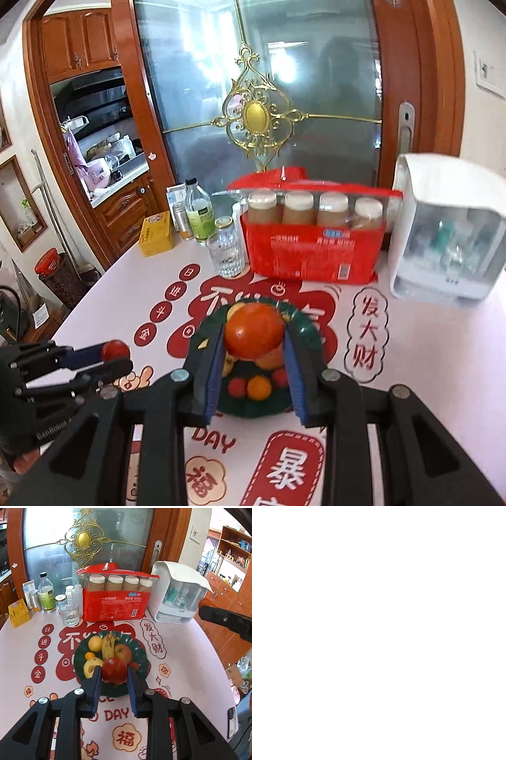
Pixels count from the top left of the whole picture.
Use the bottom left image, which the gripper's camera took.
**How far is the green fruit plate near (142, 655) located from the dark red tomato near (114, 670)? Measure in inches. Number only.**
12.0

**So how far away from us is the yellow box near (19, 612) in this picture? Measure in inches. Number only.**
16.7

**Would a 0.4 inches slot accommodate the dark red tomato near (114, 670) widthwise?**
No

